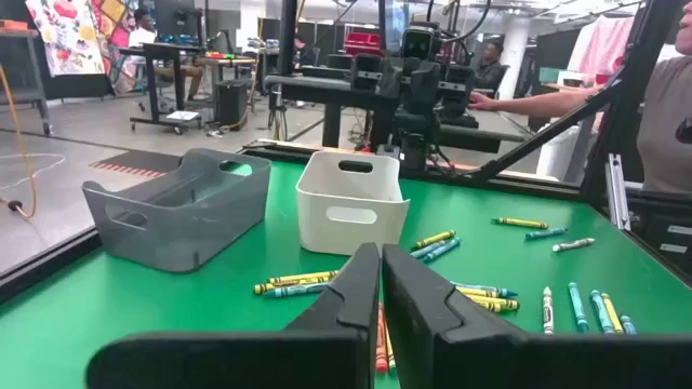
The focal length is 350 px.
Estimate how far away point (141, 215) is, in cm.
36.9
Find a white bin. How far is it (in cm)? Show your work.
Pixel: (351, 205)
Opposite edges: (297, 199), (407, 209)
Size in the image = √((407 - 297)² + (209 - 199)²) = 110 px
Actual size ≈ 12.8 cm
Distance from the camera = focal length × actual size / size in the image = 350 × 12.8 / 110 = 40.7 cm
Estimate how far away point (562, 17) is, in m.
3.818
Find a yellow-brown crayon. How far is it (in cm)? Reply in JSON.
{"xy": [275, 280], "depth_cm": 36.9}
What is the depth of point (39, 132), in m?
3.590
